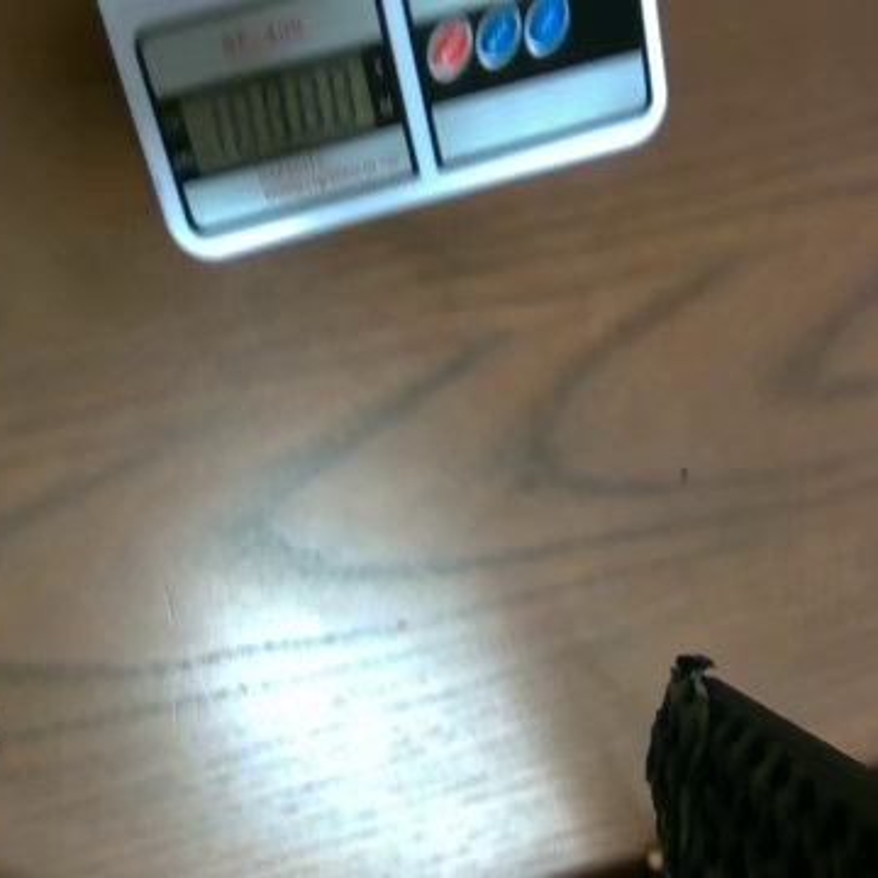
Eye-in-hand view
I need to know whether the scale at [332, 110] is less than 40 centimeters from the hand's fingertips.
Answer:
Yep.
